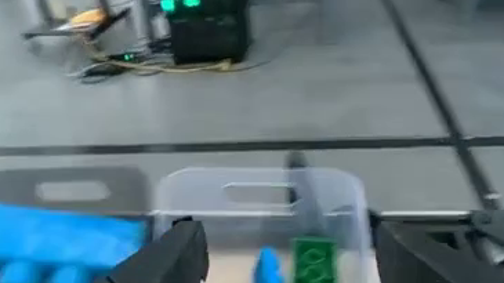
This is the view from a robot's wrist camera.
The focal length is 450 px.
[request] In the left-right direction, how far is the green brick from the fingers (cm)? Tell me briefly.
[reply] 3.4cm right to line up with the green brick.
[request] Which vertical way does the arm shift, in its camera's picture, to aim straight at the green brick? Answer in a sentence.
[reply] Move down in the image.
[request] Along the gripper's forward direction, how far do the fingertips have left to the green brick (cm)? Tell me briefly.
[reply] Roughly 16.4cm.
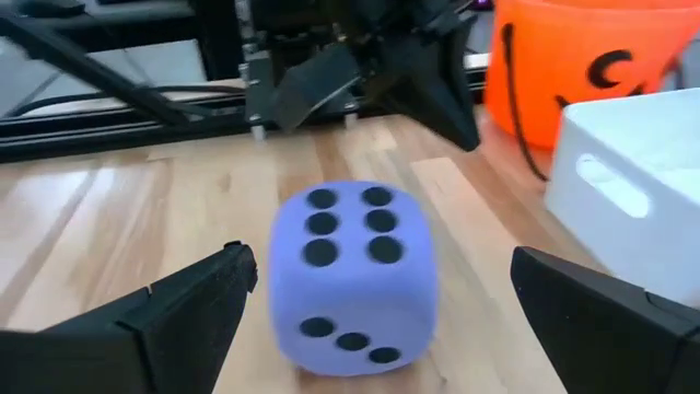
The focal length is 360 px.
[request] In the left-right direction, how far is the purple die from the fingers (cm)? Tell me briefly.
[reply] 0.9cm left to line up with the purple die.
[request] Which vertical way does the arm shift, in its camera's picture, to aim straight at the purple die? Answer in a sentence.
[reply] Move down in the image.
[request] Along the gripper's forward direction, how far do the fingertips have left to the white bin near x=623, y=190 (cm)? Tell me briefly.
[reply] Roughly 12.0cm.
